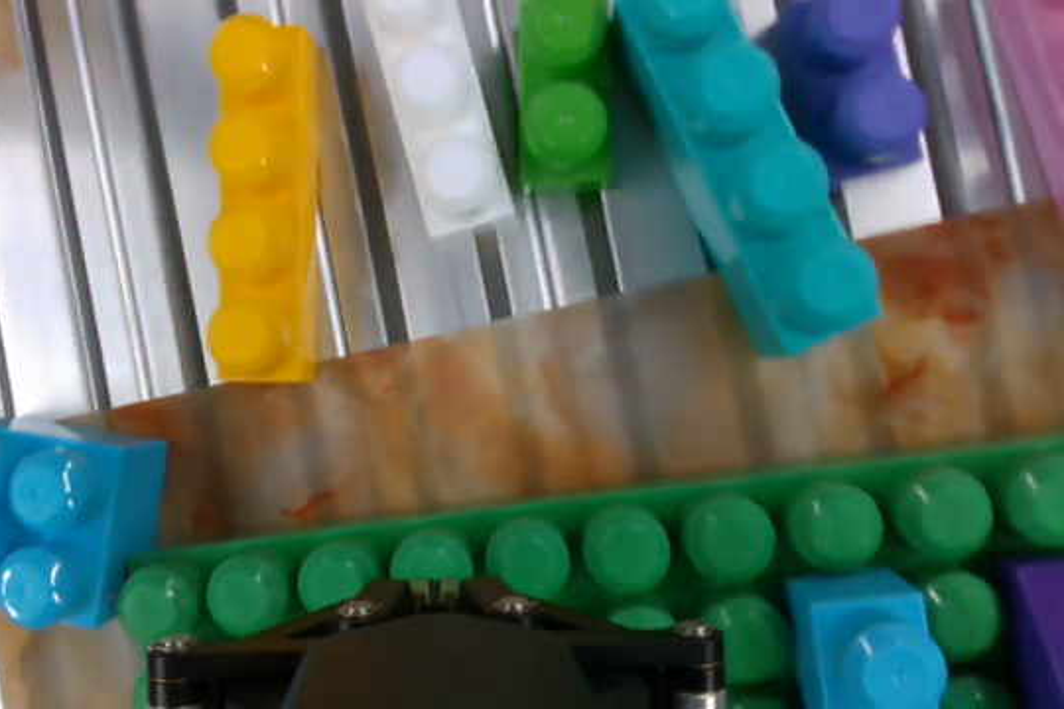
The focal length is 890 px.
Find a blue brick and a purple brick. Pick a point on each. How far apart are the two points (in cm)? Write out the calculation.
Blue brick: at (46, 489), depth ≈ 29.0 cm
Purple brick: at (856, 107), depth ≈ 27.7 cm
Offset in the image plane ≈ 28.4 cm
Depth offset = 29.0 − 27.7 = 1.3 cm
Total distance = √(offset in the image plane² + depth offset²) = √(28.4² + 1.3²) = 28.4 cm
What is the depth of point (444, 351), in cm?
33.3
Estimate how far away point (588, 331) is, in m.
0.326
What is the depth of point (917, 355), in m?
0.310
